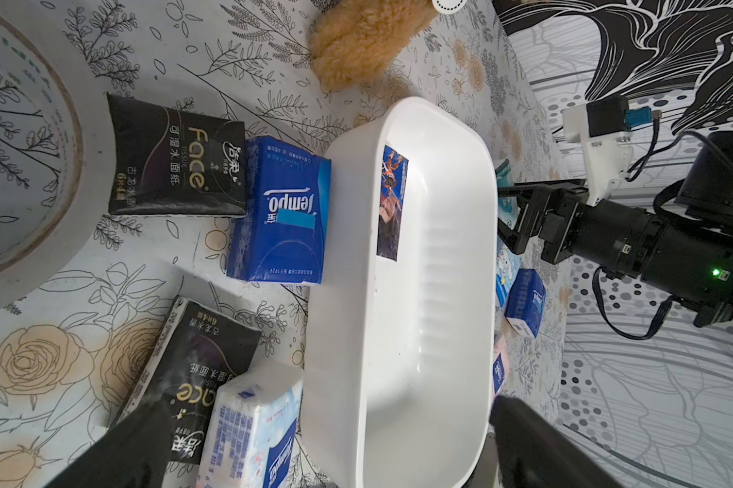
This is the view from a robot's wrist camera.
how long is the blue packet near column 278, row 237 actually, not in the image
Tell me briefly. About 0.071 m.
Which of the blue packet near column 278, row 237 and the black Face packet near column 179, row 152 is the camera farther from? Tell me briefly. Probably the blue packet.
